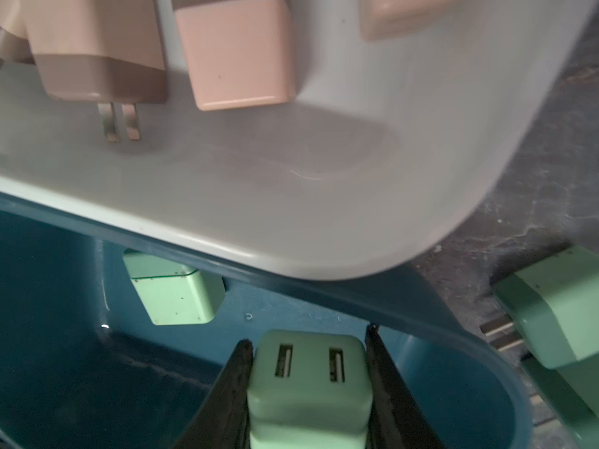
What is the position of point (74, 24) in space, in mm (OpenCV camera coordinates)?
(-78, -65, 87)

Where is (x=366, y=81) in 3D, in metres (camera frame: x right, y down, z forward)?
(0.030, -0.060, 0.112)

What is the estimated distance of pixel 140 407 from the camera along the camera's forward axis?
0.17 metres

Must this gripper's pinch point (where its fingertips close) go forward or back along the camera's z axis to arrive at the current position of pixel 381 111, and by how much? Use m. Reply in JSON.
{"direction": "forward", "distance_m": 0.019}

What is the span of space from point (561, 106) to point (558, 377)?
135mm

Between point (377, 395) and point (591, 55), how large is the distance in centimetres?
15.1

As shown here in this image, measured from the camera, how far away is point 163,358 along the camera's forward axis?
19.5 cm

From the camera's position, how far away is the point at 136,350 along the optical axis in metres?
0.20

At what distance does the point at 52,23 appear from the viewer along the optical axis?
0.09 m

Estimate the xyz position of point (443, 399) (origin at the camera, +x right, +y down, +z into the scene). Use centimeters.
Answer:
(7.3, 8.2, 12.7)

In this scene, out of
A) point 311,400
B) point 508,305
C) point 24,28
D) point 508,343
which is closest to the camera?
point 311,400

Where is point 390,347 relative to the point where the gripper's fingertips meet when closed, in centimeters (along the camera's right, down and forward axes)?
(5.8, 2.7, 7.1)

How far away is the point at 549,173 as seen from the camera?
11.8cm

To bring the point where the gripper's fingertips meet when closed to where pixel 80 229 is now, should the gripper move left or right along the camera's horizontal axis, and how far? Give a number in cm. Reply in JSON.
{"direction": "left", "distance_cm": 7.2}

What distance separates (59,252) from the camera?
15.0 cm

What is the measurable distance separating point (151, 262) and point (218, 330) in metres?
0.07

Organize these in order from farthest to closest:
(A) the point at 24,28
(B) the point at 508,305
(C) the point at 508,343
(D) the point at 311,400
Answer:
(C) the point at 508,343
(B) the point at 508,305
(A) the point at 24,28
(D) the point at 311,400

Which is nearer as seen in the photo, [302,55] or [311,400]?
[311,400]

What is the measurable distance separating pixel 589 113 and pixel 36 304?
293mm

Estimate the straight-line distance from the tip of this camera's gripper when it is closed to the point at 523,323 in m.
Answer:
0.11

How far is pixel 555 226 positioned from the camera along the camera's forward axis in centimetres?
12.7

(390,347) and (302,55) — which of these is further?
(390,347)

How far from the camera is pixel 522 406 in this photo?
8.8cm

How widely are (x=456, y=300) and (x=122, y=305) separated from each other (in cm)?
22.7

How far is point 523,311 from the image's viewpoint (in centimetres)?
12.1

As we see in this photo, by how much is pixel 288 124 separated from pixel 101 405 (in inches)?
7.97

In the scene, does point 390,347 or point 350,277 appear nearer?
point 350,277
